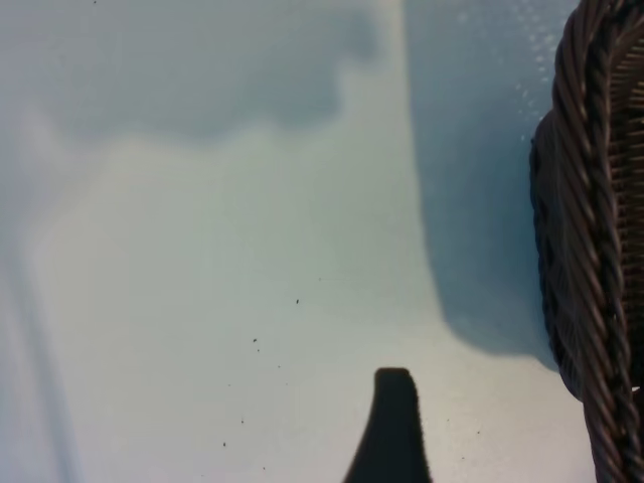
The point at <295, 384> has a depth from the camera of 28.5 cm.
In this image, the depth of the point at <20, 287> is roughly 26.6 cm.
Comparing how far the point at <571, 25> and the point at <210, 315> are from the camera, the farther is the point at <210, 315>.
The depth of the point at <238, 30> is 27.4 cm.
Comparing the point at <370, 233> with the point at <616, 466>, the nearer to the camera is the point at <616, 466>.
